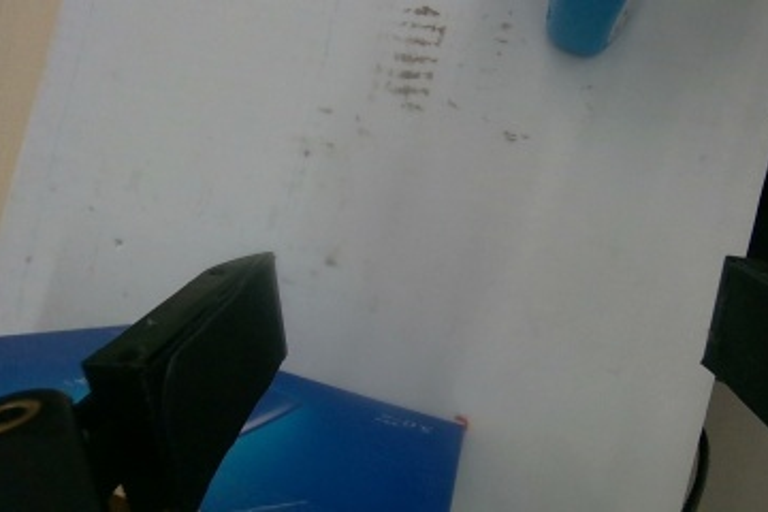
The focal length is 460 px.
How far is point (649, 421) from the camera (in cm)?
29.0
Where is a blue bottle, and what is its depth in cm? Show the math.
Position in the image: (574, 30)
Endpoints: (547, 28), (617, 28)
Size in the image = 617 - 547 = 70 px
Physical size: about 4.3 cm
Depth = focal length * physical size / size in the image = 460 * 4.3 / 70 = 28.3 cm
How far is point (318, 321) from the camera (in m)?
0.31
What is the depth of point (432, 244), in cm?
30.5
